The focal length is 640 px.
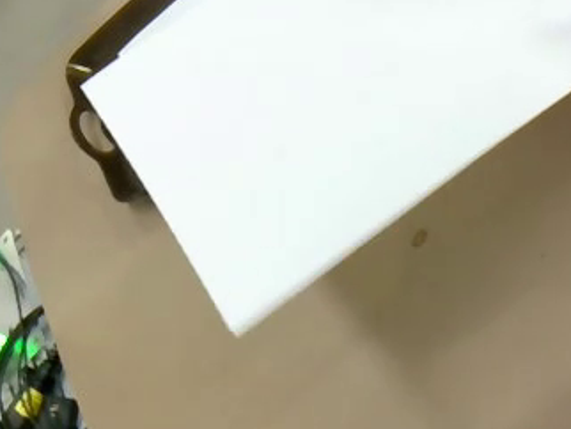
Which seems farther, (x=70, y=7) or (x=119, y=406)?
(x=70, y=7)

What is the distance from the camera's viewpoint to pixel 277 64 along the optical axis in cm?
33.7

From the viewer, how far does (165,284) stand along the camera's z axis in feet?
1.96

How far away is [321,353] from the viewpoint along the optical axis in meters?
0.49

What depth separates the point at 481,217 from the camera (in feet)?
1.55

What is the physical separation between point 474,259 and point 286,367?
172mm

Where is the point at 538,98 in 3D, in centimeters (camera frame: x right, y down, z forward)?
(11.3, -5.5, 27.3)

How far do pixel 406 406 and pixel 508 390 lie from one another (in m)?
0.07

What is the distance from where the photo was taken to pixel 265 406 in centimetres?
49.8

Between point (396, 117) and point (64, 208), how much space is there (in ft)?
1.72

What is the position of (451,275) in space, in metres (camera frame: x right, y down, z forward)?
(0.124, 0.045, 0.466)

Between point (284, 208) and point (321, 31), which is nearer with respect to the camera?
point (284, 208)

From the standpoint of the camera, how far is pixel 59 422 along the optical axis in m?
0.76

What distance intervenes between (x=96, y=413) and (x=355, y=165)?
0.42 m

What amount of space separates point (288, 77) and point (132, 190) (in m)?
0.36

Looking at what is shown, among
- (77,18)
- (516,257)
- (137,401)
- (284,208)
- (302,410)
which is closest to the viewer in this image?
(284,208)

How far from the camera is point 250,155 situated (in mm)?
310

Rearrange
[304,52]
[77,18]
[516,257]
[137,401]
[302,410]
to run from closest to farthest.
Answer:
1. [304,52]
2. [516,257]
3. [302,410]
4. [137,401]
5. [77,18]

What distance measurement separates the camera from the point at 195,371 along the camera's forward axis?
54.3 centimetres

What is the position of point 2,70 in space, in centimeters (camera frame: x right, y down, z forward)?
(-134.9, -71.2, 280.7)

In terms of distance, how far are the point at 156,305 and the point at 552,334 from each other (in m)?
0.36

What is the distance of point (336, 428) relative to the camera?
462 millimetres
